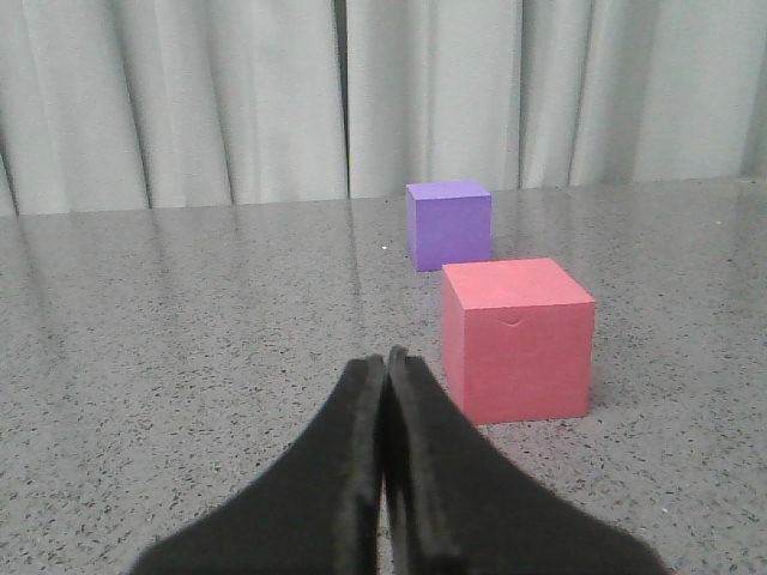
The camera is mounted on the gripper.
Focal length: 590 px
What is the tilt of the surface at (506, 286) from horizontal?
1 deg.
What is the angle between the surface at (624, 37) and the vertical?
4 deg.
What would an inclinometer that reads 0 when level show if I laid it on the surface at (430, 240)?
88 deg.
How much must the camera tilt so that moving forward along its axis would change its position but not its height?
22 deg.
